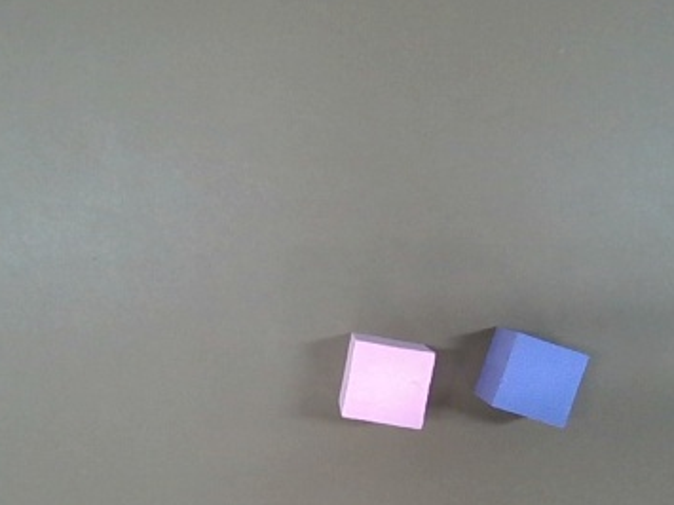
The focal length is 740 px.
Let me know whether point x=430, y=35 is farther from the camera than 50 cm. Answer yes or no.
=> Yes
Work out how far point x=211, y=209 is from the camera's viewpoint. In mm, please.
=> 606 mm
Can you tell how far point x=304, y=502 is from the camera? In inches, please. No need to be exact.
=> 24 in
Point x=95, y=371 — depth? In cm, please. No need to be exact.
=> 60 cm
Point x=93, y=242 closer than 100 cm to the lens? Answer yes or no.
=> Yes
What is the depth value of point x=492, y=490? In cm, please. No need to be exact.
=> 62 cm
